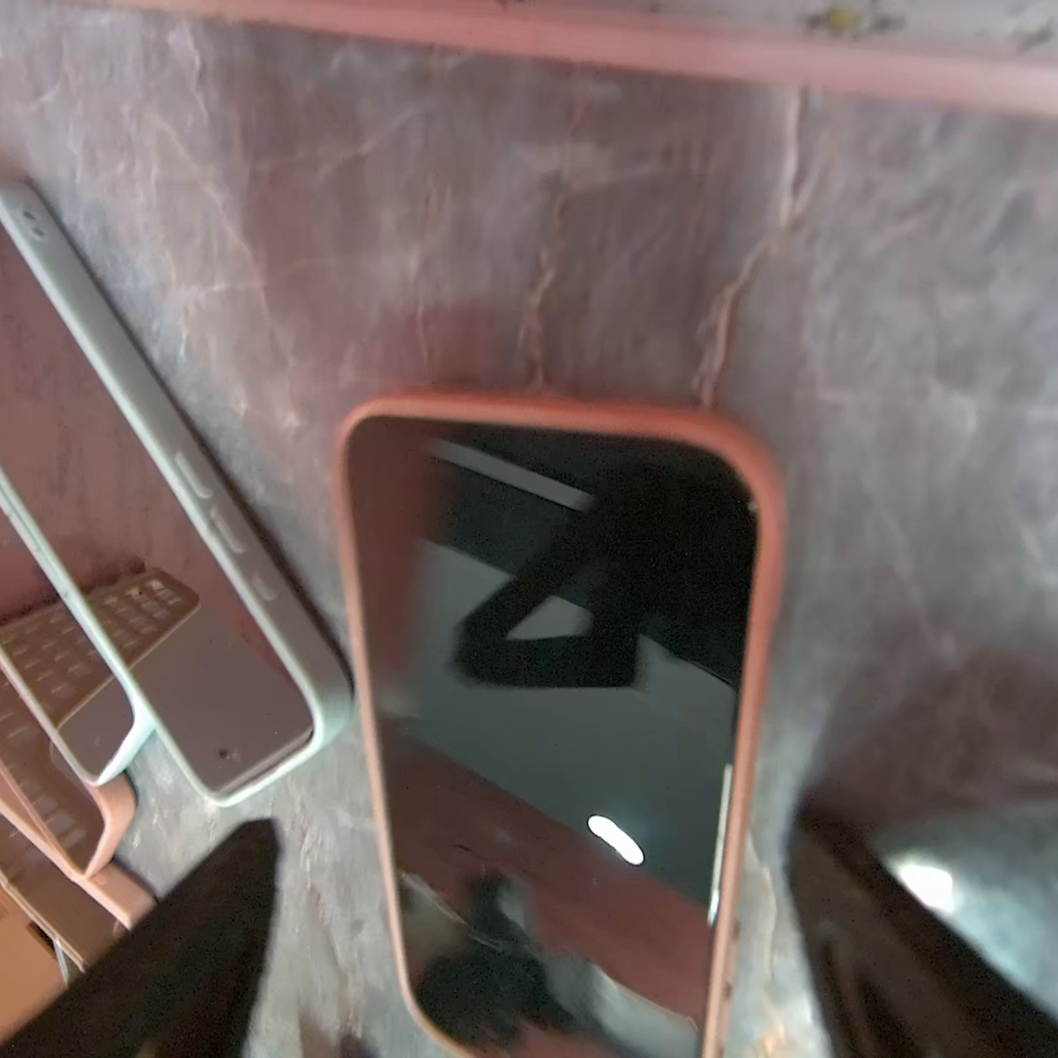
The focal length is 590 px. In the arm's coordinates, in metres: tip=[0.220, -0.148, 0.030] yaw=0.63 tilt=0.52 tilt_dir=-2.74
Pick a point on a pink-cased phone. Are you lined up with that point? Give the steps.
Pink-cased phone: at (561, 688)
Spot straight below the gripper: (573, 788)
Offset right in the picture ~ -0.003 m
Offset up in the picture ~ 0.020 m
Picture right, in the arm's axes = (cos(yaw), sin(yaw)) = (cos(0.63), sin(0.63)) = (0.808, 0.589)
Picture up, in the arm's axes = (-sin(yaw), cos(yaw)) = (-0.589, 0.808)
Move = offset right * picture right + offset up * picture up = -0.003 * (0.808, 0.589) + 0.020 * (-0.589, 0.808) = (-0.014, 0.014) m
Target = tip + move = (0.220, -0.148) + (-0.014, 0.014) = (0.206, -0.134) m
Distance to move = sqrt((-0.014)**2 + 0.014**2) = 0.01980 m
Lined up (within 0.02 m)? 0.01980 < 0.02, so yes
